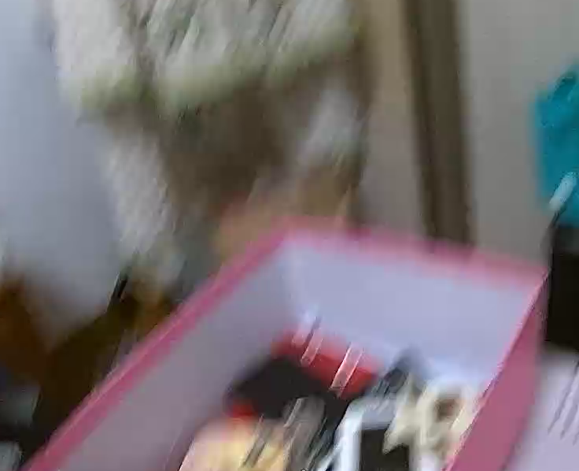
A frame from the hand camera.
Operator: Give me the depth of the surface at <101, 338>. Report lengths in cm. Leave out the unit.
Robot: 171.1
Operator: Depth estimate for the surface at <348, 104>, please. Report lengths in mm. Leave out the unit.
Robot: 1305
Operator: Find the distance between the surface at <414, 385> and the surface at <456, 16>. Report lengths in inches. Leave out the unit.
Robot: 33.2
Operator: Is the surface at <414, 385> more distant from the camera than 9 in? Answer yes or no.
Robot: yes
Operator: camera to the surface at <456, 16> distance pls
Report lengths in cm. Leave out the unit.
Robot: 101.8
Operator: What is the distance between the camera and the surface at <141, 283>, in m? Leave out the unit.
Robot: 1.775
